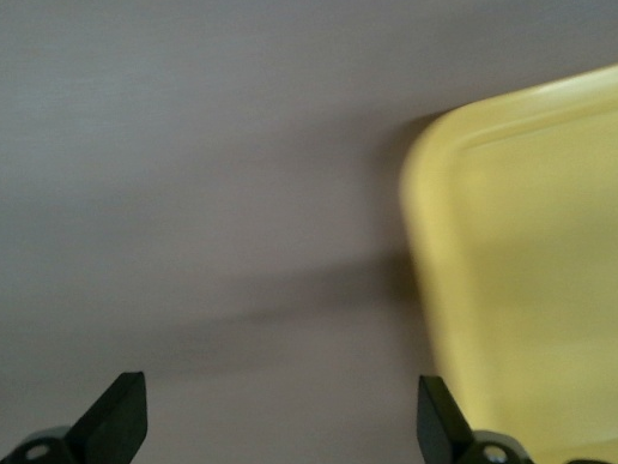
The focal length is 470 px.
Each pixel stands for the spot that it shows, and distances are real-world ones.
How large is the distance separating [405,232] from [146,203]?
0.138 meters

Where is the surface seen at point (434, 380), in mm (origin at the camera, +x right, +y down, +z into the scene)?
(38, 45, 142)

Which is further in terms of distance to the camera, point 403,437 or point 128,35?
point 403,437

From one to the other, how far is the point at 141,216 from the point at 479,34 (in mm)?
194

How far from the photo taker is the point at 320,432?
0.919ft

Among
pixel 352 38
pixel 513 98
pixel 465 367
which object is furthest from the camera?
pixel 465 367

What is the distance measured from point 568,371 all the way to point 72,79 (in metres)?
0.310

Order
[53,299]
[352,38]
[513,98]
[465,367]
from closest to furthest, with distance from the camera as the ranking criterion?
[513,98]
[352,38]
[465,367]
[53,299]

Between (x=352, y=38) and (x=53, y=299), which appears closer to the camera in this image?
(x=352, y=38)

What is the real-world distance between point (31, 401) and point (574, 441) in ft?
1.070

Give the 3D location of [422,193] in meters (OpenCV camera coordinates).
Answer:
(0.051, -0.017, 0.208)

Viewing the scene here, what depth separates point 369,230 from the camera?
0.245 m

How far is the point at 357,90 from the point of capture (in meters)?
0.226

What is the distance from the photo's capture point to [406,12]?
8.48 inches

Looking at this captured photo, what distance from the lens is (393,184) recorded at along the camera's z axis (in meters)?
0.237

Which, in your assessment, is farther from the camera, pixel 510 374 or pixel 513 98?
pixel 510 374

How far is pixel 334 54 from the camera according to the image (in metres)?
0.222

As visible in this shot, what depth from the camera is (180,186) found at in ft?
0.798

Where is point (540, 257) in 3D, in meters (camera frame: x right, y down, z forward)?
(0.124, 0.013, 0.244)

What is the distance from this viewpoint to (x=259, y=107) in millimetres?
230

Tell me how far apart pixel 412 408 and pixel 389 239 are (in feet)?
0.343

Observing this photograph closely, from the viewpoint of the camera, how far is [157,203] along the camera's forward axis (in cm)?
24.6

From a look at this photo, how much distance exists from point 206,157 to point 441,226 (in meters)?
0.125
